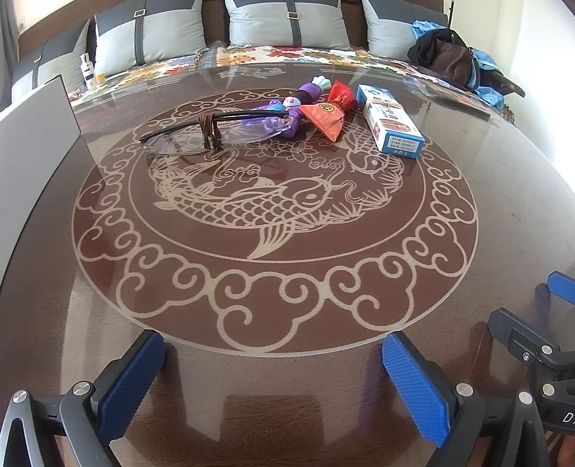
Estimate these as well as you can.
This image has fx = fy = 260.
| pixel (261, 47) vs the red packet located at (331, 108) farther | Pixel (261, 47). |
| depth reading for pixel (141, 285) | 0.124 m. |
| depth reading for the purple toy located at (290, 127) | 0.207 m. |
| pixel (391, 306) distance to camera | 0.124 m. |
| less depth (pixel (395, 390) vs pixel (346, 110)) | Pixel (395, 390). |
